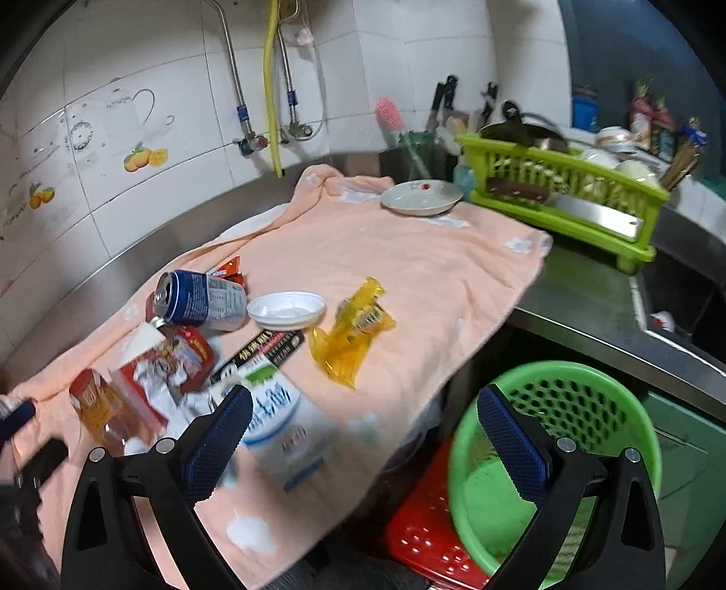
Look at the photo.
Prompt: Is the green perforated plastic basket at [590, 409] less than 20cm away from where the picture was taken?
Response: no

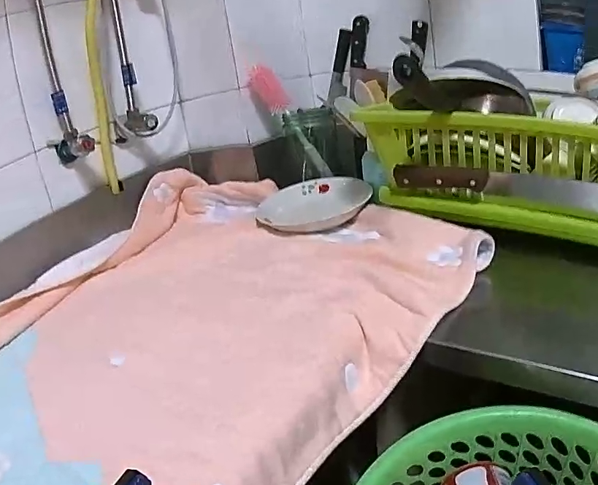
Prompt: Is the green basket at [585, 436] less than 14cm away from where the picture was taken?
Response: no

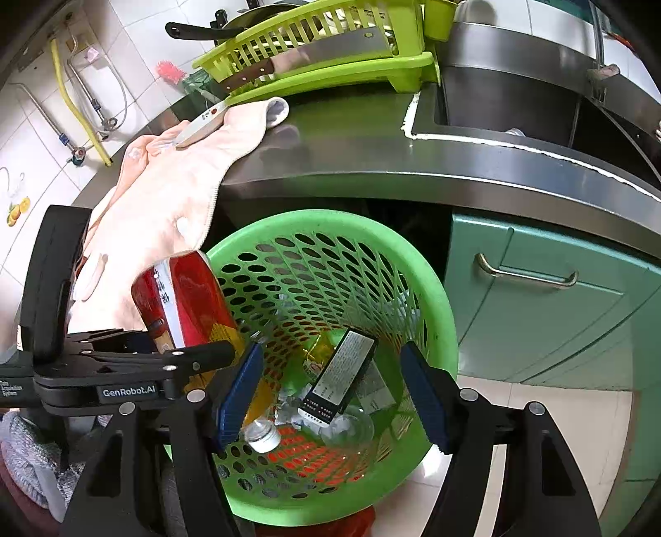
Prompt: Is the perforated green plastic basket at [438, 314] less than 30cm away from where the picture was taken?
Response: yes

